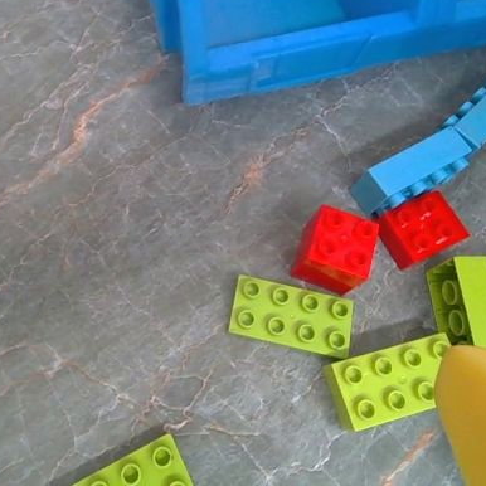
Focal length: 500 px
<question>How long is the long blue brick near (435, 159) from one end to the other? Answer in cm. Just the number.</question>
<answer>7.0</answer>
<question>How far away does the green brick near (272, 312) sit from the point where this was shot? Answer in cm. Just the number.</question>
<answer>26.5</answer>
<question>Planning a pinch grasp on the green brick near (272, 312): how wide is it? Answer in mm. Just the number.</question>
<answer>31</answer>
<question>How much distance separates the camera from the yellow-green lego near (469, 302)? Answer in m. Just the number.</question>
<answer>0.248</answer>
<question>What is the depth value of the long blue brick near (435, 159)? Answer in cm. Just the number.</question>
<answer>28.2</answer>
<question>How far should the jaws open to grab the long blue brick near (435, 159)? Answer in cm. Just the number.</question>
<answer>2.6</answer>
